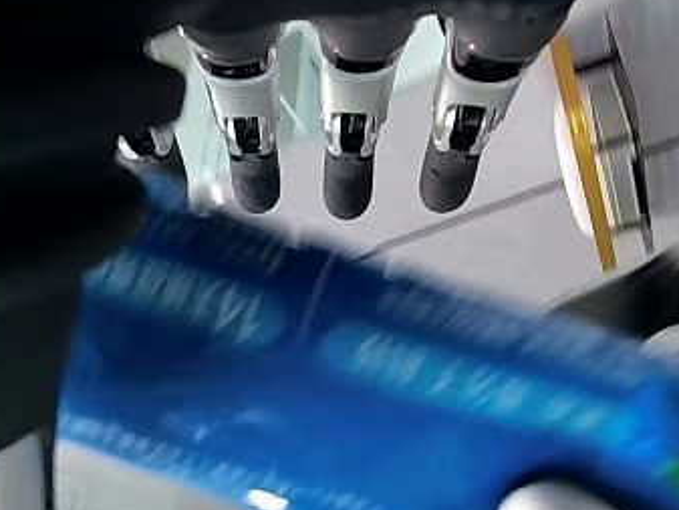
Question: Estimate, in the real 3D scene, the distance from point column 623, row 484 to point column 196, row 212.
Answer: 94 millimeters

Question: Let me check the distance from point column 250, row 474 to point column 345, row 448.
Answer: 19 millimeters

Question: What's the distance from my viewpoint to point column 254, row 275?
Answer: 122 millimeters

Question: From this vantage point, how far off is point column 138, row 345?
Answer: 112 millimeters

